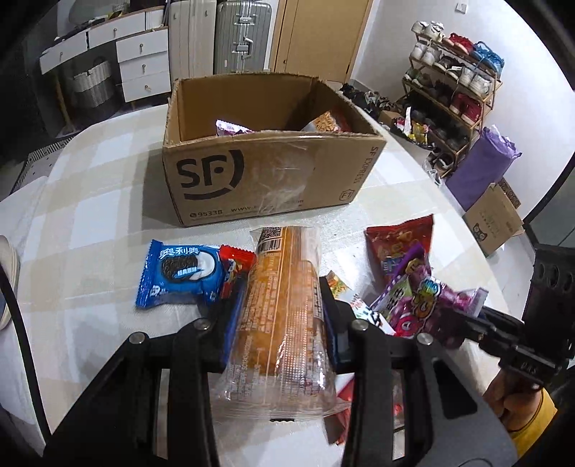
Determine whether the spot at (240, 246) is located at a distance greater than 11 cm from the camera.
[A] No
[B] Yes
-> [B]
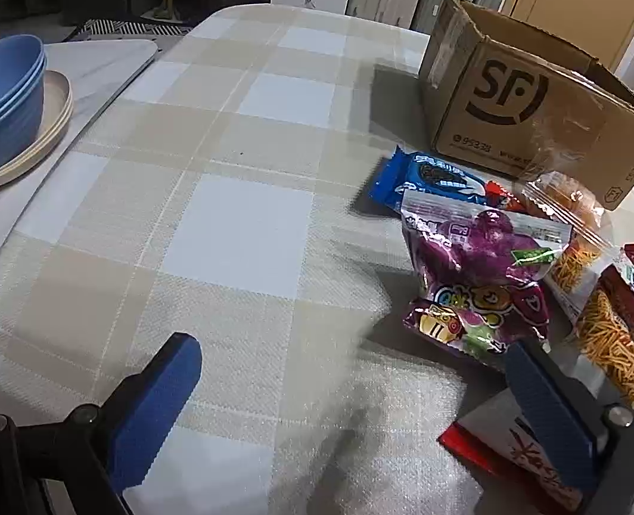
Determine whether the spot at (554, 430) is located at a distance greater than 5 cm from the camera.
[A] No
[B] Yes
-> [B]
